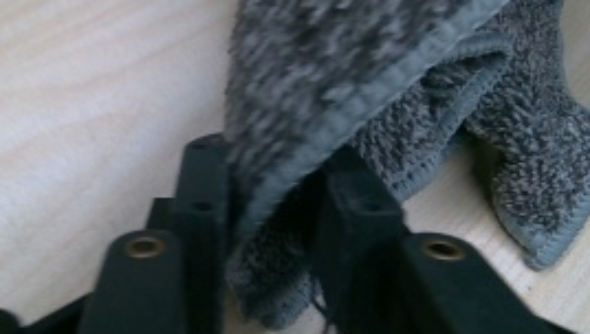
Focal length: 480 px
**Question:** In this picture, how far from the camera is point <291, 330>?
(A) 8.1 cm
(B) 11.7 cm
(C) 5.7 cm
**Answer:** B

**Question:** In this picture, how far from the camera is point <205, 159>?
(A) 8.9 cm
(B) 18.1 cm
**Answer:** A

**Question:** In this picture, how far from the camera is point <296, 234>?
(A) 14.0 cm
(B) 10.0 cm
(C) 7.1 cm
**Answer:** B

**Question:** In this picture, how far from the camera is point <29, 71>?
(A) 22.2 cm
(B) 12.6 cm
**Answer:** B

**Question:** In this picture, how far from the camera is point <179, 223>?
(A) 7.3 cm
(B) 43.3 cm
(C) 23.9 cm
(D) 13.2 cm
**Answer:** A

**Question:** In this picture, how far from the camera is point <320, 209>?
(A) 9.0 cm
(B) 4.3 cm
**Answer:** A

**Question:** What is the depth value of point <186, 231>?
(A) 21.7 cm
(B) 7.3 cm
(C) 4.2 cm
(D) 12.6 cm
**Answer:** B

